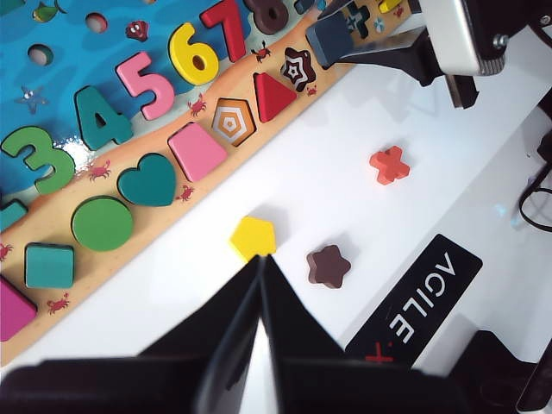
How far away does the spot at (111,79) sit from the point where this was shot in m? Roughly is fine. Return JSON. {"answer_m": 0.24}
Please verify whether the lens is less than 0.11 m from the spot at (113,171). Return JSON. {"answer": false}
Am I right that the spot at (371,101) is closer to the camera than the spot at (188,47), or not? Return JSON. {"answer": false}
